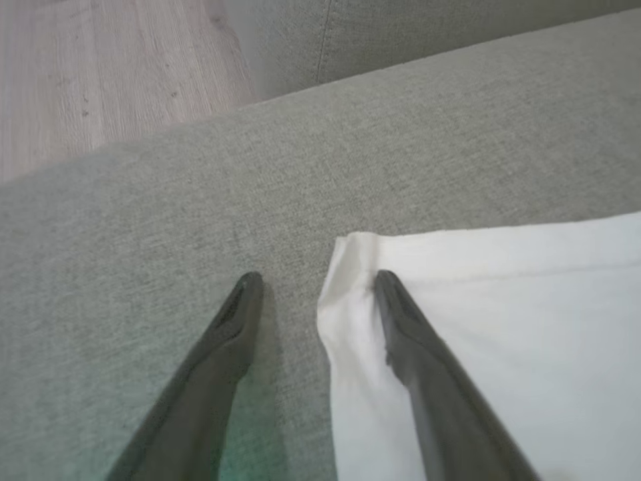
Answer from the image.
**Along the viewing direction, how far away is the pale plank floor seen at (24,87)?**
approx. 59.5 centimetres

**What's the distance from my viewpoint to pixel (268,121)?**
approx. 15.6 centimetres

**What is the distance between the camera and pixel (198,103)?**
approx. 59.3 centimetres

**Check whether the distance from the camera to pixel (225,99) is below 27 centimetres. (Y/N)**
N

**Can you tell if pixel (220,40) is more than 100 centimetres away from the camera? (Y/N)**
N

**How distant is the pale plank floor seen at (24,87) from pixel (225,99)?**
approx. 38.8 centimetres

